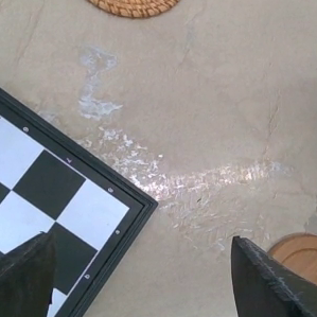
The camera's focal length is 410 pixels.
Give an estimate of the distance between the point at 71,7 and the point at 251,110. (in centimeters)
16.6 cm.
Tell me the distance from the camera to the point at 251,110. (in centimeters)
34.6 cm.
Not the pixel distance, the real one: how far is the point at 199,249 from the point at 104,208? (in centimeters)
8.3 cm.
